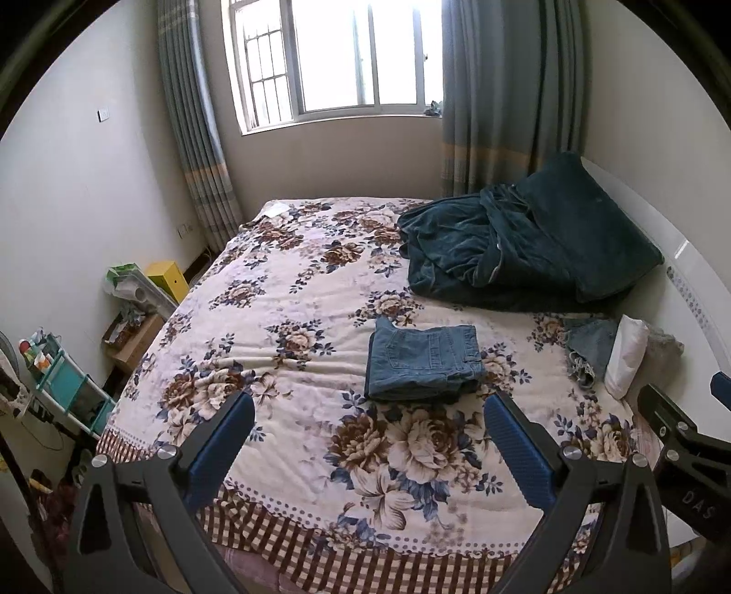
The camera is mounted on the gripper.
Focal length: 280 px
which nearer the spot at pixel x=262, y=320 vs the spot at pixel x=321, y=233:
spot at pixel x=262, y=320
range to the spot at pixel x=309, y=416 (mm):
655
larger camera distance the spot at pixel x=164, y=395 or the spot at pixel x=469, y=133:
spot at pixel x=469, y=133
